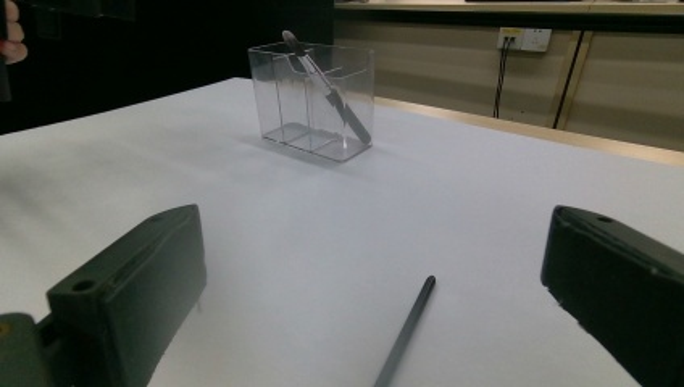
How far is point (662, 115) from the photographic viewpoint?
115.3 centimetres

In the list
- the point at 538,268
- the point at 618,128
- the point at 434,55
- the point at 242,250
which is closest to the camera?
the point at 538,268

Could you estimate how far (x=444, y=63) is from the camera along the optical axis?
1.46m

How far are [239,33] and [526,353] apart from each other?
1.06 m

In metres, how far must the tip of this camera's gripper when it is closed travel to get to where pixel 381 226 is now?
0.15

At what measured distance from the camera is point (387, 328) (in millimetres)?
186

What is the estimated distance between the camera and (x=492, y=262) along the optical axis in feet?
0.74

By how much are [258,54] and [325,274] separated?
0.25m

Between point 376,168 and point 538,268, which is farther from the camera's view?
point 376,168

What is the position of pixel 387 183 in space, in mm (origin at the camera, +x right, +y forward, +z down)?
(42, 318, -9)

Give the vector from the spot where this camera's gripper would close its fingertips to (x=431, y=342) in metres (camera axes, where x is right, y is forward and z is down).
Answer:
(0.037, 0.065, 0.070)

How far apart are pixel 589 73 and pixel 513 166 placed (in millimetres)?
1189

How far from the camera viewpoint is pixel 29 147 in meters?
0.42

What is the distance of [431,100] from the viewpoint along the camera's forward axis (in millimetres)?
1557

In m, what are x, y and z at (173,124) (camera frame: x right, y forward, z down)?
(-0.225, 0.468, -0.091)

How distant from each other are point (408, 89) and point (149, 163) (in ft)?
4.57

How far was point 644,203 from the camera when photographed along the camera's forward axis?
276mm

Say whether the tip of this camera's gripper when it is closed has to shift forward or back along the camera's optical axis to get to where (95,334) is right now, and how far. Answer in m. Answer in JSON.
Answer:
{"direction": "back", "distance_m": 0.058}

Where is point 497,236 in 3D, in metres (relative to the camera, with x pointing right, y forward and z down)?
(0.111, 0.249, 0.031)

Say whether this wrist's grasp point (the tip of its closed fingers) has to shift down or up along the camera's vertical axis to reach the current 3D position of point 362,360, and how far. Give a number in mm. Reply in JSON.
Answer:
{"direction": "down", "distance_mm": 75}

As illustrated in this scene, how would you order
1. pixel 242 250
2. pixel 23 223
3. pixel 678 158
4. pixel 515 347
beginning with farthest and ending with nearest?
pixel 678 158, pixel 23 223, pixel 242 250, pixel 515 347

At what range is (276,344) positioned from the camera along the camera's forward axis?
180mm

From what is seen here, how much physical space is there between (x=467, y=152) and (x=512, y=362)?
0.24 m

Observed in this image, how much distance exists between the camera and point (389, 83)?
1.63 meters

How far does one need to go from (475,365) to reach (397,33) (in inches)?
61.18

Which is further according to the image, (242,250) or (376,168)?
(376,168)

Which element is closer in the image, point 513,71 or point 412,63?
point 513,71
